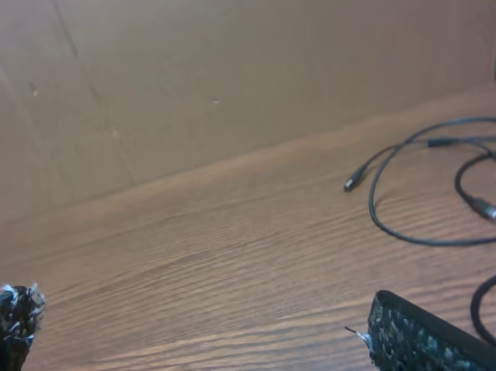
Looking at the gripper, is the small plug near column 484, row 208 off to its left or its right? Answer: right
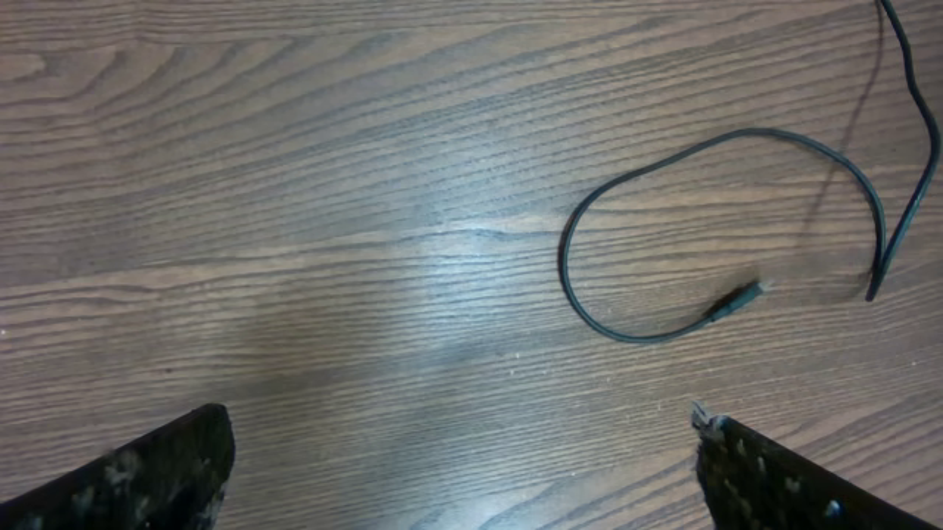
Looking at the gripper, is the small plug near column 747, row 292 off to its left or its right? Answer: right
